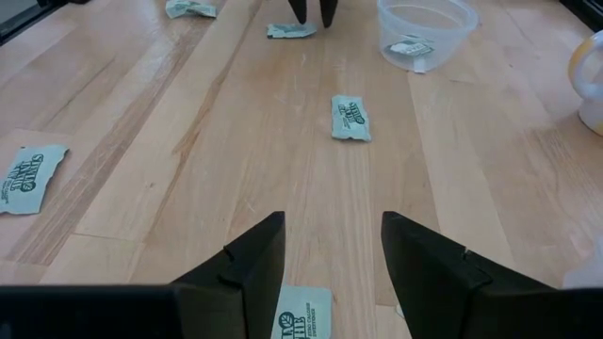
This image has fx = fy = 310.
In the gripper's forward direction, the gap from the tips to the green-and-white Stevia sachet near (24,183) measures 97 mm.
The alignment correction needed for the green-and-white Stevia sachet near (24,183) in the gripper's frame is 201 mm left and 25 mm down.
